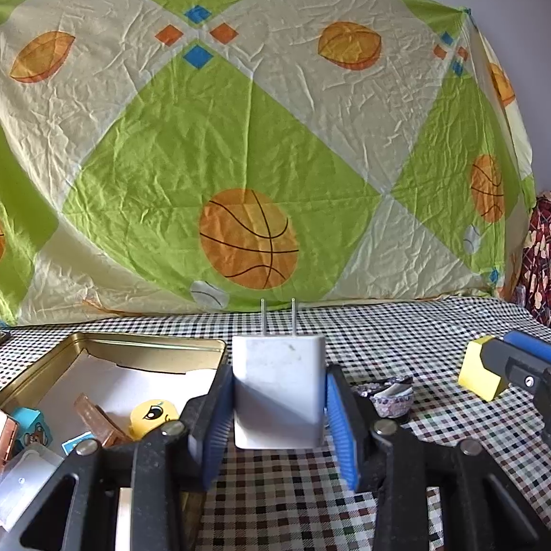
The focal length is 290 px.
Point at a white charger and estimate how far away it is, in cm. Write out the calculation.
Pixel: (280, 389)
Endpoints: (233, 374), (325, 373)
Apparent size = √((325 − 233)² + (374 − 373)²) = 92 px
Physical size ≈ 3.5 cm
Distance = focal length × physical size / apparent size = 290 × 3.5 / 92 = 11.0 cm
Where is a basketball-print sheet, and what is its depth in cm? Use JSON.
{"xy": [131, 142], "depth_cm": 34.6}
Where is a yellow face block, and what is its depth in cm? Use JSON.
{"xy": [474, 378], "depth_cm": 13.8}
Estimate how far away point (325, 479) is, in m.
0.182
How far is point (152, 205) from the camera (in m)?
0.388
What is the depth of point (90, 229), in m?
0.382
